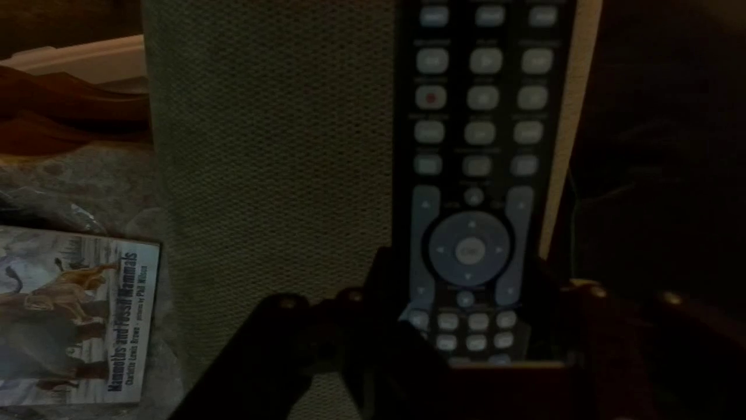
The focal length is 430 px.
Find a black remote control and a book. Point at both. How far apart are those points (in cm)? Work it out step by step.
Black remote control: at (482, 50), depth ≈ 12.2 cm
Book: at (76, 277), depth ≈ 32.9 cm
Difference across the image ≈ 27.8 cm
Depth difference = 32.9 − 12.2 = 20.7 cm
Straight-line distance = √(difference across the image² + depth difference²) = √(27.8² + 20.7²) = 34.7 cm
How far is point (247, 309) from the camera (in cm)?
23.1
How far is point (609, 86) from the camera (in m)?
0.334
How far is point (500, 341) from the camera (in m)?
0.156
